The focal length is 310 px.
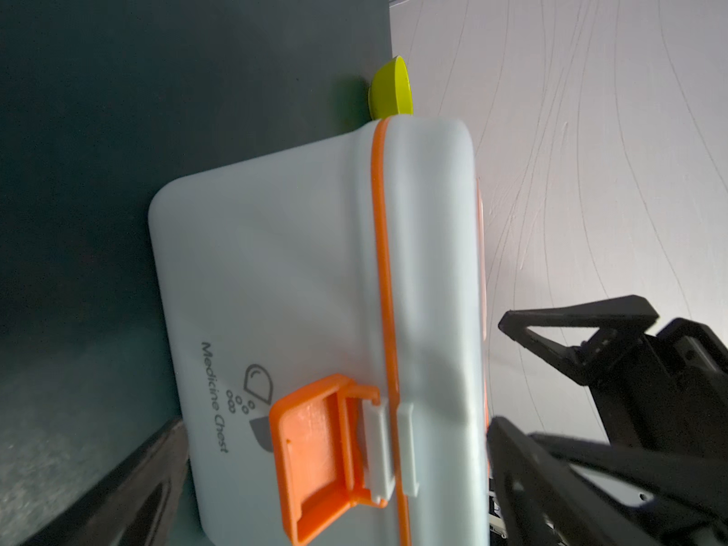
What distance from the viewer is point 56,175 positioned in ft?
0.365

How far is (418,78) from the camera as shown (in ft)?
2.167

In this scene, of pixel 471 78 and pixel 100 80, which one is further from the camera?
pixel 471 78

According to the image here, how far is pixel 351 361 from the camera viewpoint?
0.115 m

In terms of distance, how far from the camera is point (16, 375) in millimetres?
101

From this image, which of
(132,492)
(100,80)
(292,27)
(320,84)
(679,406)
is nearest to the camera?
(132,492)

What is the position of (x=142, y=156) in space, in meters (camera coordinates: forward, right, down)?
(0.145, -0.113, -0.056)

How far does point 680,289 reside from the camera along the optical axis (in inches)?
22.73

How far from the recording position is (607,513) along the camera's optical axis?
66 millimetres

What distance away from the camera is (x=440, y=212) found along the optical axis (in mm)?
101

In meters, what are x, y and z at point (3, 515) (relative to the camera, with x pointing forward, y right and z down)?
(0.098, -0.127, 0.080)

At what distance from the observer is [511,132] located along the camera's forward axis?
0.626 metres

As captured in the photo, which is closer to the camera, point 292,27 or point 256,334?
point 256,334

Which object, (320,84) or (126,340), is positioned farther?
(320,84)

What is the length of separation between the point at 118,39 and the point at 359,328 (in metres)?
0.171

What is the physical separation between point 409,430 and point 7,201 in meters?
0.163

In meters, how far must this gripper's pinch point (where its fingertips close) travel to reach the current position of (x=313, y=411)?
0.014

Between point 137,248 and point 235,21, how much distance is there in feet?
0.562

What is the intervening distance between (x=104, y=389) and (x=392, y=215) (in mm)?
145

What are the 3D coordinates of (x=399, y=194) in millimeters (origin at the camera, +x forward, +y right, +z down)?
(101, 11, -24)

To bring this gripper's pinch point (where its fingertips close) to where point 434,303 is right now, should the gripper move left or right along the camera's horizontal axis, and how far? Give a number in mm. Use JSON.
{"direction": "right", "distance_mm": 32}

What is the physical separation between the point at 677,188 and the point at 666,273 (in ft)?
0.442

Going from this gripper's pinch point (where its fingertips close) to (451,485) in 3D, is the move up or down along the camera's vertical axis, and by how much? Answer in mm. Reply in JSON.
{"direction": "down", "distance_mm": 24}

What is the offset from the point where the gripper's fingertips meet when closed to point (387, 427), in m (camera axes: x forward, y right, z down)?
(0.015, 0.017, 0.003)

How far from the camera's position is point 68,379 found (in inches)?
4.56

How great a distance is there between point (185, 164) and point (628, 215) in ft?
2.319

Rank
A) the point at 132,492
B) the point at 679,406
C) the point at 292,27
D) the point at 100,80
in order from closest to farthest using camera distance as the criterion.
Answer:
1. the point at 132,492
2. the point at 100,80
3. the point at 679,406
4. the point at 292,27
